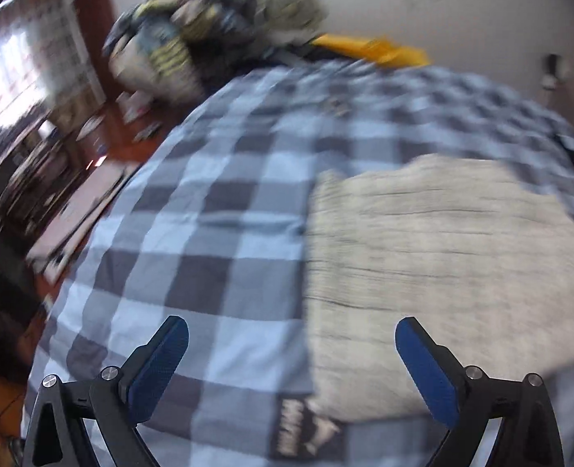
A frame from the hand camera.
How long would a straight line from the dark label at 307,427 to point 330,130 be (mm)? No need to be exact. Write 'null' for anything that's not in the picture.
~479 millimeters

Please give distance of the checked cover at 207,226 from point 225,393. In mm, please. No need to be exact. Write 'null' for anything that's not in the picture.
~222 millimeters

